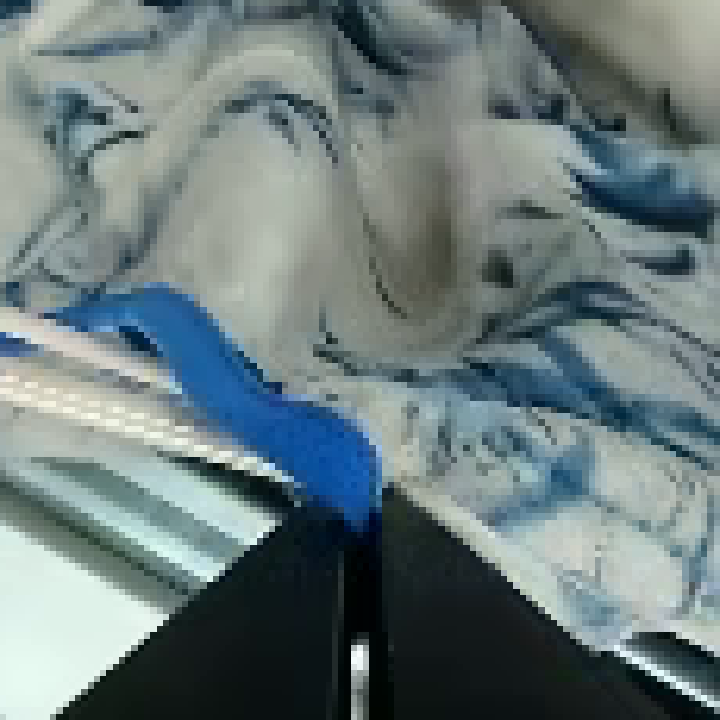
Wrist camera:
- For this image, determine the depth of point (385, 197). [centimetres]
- Estimated at 40.6cm.
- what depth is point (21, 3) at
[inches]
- Estimated at 16.4in.
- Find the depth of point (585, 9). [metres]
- Somewhere near 0.388m.
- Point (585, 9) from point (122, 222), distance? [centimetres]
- 13.9cm
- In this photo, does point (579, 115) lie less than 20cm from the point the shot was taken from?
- no
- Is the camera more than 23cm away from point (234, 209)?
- yes
